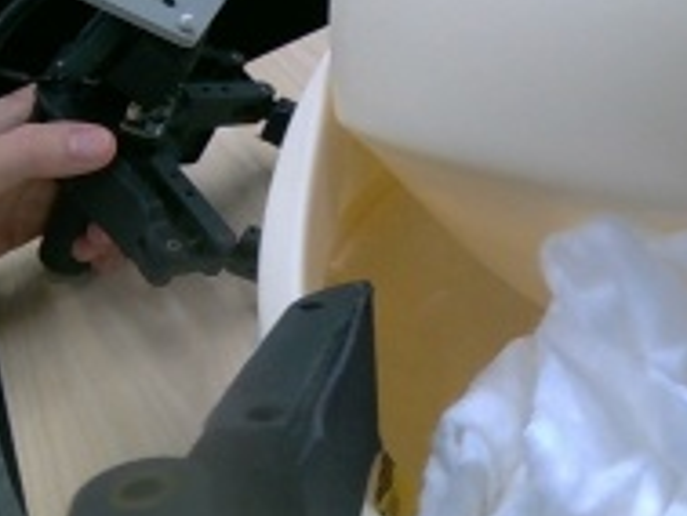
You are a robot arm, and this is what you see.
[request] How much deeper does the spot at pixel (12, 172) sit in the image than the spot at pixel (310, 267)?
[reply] 180 mm.
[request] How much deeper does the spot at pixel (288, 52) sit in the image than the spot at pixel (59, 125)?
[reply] 202 mm.
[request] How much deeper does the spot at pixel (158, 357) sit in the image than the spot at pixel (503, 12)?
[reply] 260 mm.
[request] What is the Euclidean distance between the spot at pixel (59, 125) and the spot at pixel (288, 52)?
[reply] 228 mm.
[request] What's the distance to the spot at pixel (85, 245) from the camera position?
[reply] 385 mm.
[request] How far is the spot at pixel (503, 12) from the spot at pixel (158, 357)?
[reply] 287 mm.
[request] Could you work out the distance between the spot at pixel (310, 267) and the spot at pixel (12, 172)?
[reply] 216 mm.
